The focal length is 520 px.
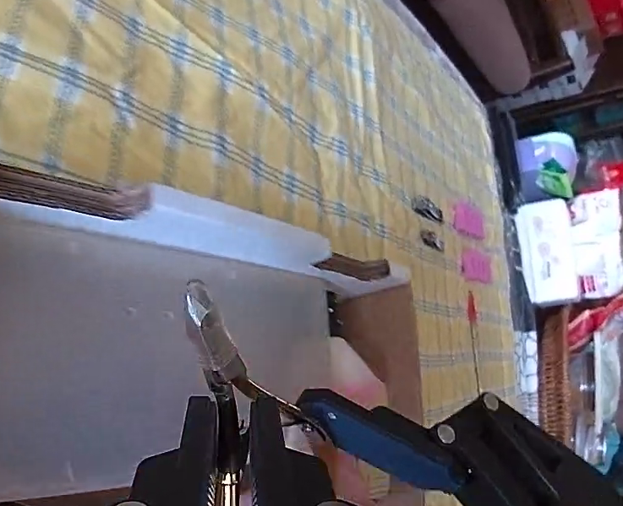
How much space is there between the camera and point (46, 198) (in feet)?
0.416

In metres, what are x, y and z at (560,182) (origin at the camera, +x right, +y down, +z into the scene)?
(0.465, -0.134, 0.884)

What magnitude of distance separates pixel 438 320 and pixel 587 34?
2.184 m

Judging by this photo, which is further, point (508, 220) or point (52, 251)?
point (508, 220)

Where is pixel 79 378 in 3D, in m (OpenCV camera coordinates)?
(-0.064, 0.035, 0.132)

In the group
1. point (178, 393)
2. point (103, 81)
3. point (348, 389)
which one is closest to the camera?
point (178, 393)

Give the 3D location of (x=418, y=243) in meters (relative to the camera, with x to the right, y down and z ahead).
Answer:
(0.098, -0.009, 0.467)

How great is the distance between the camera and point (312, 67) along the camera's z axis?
36.0 cm

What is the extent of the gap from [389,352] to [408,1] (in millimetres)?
1125

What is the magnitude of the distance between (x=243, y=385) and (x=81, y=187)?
2.84 inches

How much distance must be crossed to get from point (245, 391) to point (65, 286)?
0.058m

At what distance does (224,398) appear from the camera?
0.402ft

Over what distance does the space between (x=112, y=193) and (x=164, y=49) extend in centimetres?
13.1

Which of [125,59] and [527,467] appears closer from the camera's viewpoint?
[527,467]

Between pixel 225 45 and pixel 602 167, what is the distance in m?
0.984

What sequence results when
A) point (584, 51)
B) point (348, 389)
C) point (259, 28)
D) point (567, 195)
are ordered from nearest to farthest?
point (348, 389) → point (259, 28) → point (567, 195) → point (584, 51)

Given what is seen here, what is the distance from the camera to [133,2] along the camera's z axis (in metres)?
0.230

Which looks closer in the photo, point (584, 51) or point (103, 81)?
point (103, 81)

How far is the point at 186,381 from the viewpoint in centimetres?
16.5

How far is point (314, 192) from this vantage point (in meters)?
0.328

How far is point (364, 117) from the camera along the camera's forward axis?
1.361 ft

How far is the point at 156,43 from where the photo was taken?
0.786ft

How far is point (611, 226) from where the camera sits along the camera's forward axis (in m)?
0.832
